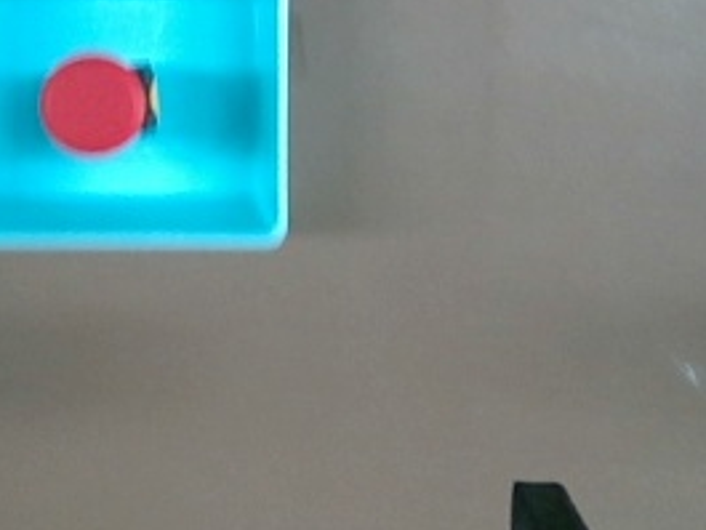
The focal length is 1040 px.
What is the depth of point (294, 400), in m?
0.467
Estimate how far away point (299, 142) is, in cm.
46.1
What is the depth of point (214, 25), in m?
0.453
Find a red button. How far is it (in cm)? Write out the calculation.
Pixel: (94, 107)
Edge pixels: (41, 105), (147, 105)
Span in pixels = 147 - 41 = 106 px
Physical span ≈ 3.9 cm
Depth = focal length * physical span / span in pixels = 1040 * 3.9 / 106 = 38.3 cm
